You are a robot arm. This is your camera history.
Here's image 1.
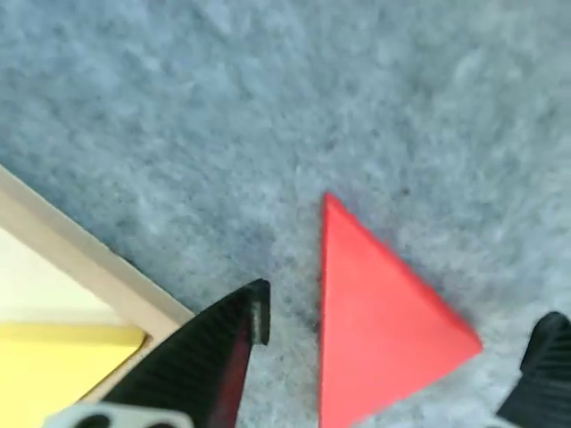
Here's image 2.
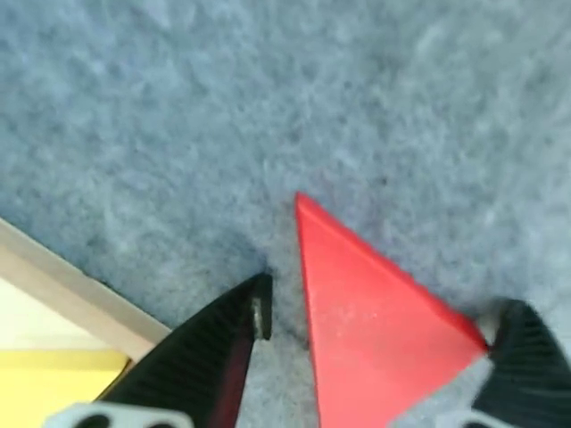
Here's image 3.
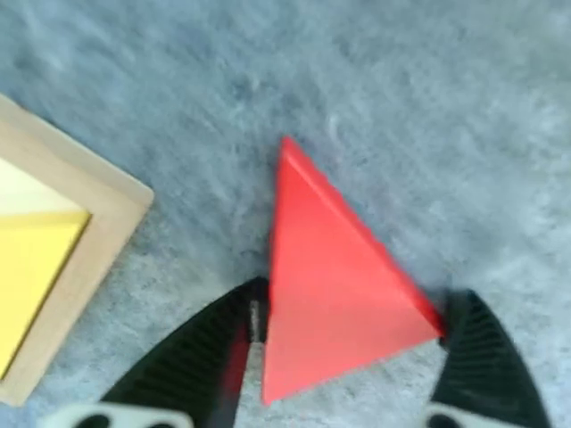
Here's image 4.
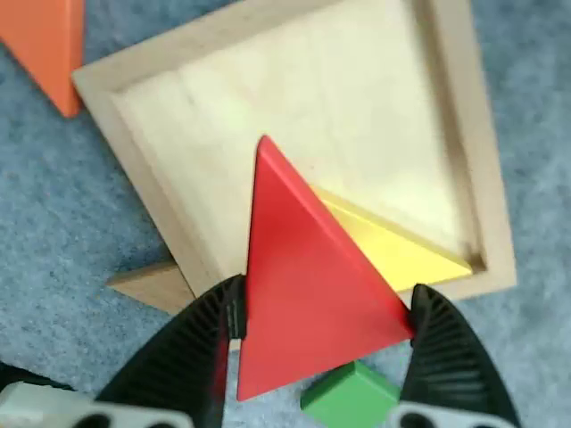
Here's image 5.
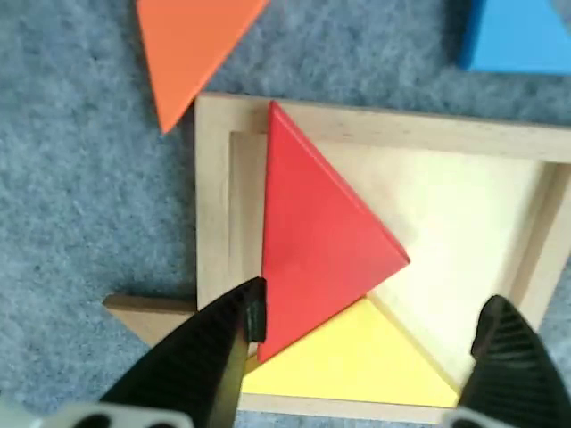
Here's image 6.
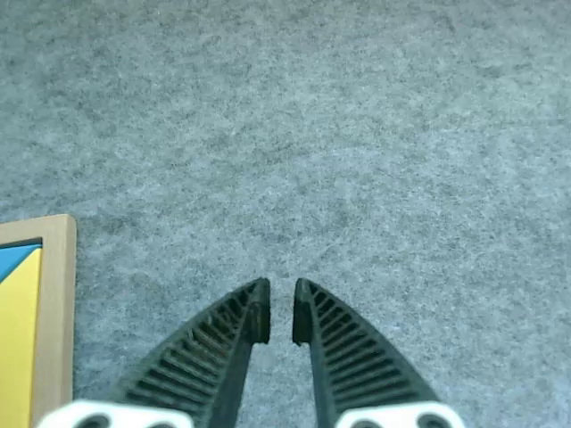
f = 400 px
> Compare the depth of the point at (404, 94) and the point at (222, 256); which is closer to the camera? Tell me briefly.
That's the point at (222, 256).
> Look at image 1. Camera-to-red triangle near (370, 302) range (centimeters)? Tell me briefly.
Looks like 11.8 cm.
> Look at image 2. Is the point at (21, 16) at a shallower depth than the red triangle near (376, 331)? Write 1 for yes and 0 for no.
1
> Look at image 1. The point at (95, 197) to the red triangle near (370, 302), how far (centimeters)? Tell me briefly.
Close to 8.4 cm.
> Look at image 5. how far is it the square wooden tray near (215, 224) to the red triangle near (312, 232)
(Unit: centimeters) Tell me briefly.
Roughly 3.1 cm.
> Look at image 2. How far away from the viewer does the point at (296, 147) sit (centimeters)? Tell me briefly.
It's roughly 9.4 cm from the lens.
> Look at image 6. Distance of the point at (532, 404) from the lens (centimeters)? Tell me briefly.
Around 15.1 cm.
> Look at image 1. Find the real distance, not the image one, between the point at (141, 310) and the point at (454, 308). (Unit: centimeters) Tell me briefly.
It comes to 9.5 cm.
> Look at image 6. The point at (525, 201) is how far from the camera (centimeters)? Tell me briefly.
18.8 cm from the camera.
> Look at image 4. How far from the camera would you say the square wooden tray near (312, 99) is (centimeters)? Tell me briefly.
Around 13.4 cm.
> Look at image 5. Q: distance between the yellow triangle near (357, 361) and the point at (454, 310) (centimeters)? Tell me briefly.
That's roughly 4.0 cm.
